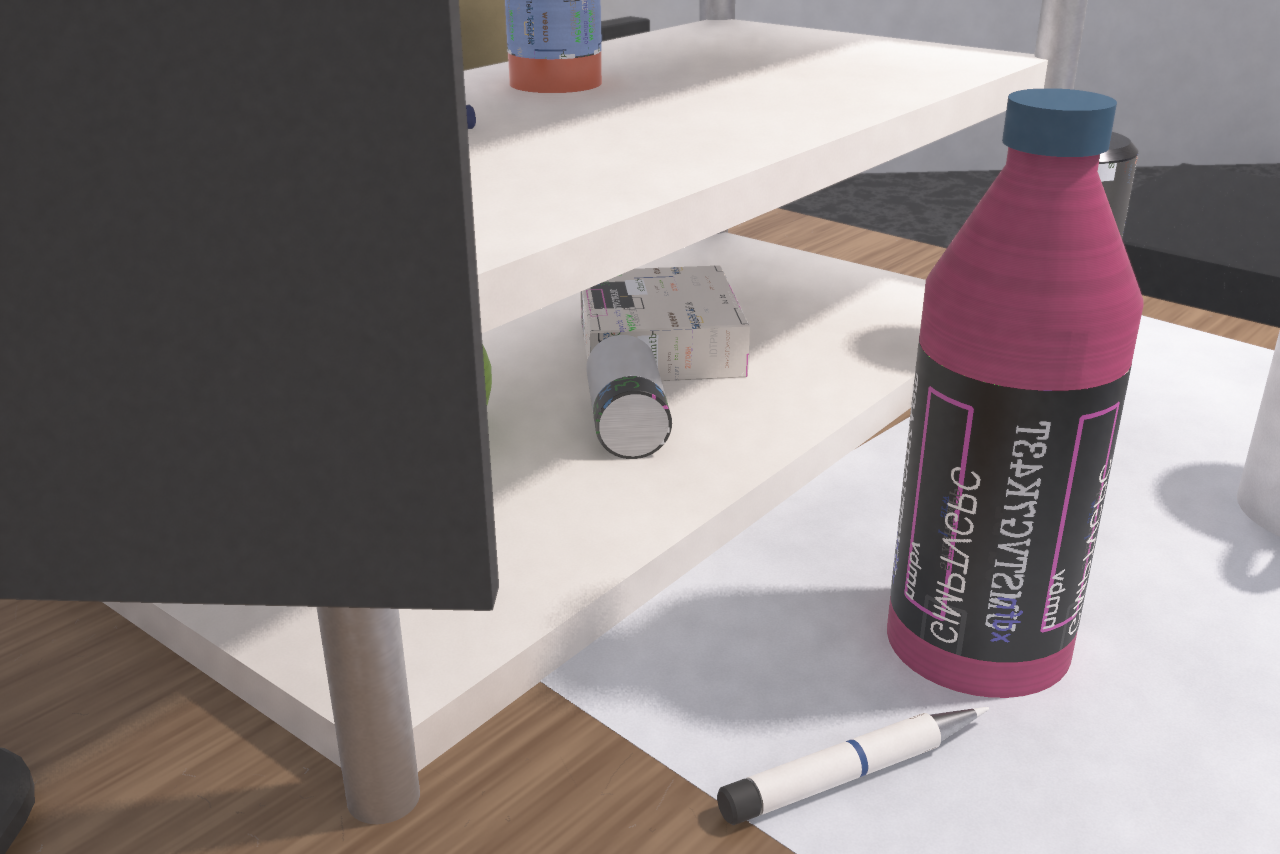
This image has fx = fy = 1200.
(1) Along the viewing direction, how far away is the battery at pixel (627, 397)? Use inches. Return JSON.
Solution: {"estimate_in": 20}
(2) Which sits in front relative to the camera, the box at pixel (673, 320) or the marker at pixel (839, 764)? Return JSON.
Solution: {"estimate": "marker"}
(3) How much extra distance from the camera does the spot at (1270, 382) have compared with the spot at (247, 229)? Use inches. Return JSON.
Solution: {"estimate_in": 11}
